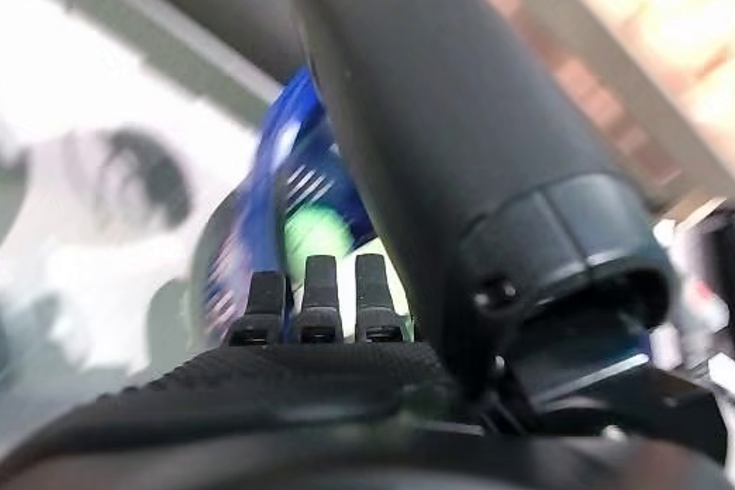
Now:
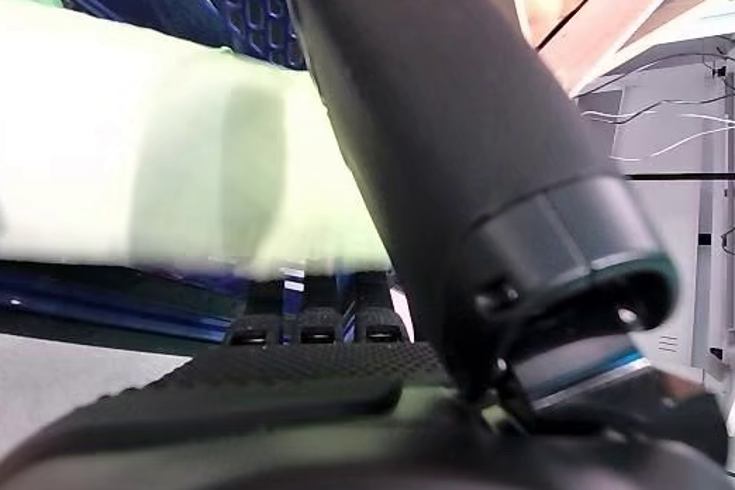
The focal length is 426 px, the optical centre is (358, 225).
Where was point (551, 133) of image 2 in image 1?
on the gripper
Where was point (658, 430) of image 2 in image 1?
on the gripper
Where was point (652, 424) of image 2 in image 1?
on the gripper
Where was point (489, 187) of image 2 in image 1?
on the gripper
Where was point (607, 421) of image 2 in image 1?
on the gripper
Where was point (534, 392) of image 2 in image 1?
on the gripper
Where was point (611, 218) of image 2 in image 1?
on the gripper
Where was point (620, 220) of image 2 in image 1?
on the gripper
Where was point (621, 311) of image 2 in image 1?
on the gripper
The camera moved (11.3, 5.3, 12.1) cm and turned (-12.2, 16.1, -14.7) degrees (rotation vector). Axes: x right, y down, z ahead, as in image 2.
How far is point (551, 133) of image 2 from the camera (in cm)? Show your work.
Match in image 1: it moves with the camera, so can't triangulate
Depth ≈ 5.7 cm
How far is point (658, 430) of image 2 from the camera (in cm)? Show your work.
Match in image 1: it moves with the camera, so can't triangulate
Depth ≈ 5.5 cm
